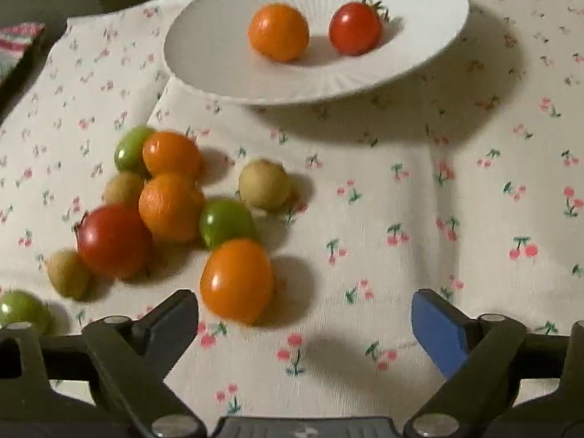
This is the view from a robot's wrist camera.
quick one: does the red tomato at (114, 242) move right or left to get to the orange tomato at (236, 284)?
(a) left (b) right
(b)
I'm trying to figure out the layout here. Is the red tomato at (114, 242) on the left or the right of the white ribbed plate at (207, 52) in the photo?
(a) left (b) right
(a)
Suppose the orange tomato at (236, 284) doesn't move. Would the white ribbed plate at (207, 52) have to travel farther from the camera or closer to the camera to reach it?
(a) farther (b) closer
(b)
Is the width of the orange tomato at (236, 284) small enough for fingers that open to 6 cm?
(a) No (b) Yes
(b)
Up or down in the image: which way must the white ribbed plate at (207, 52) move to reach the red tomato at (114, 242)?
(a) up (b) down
(b)
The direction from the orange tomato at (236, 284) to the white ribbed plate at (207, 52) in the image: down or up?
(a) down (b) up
(b)
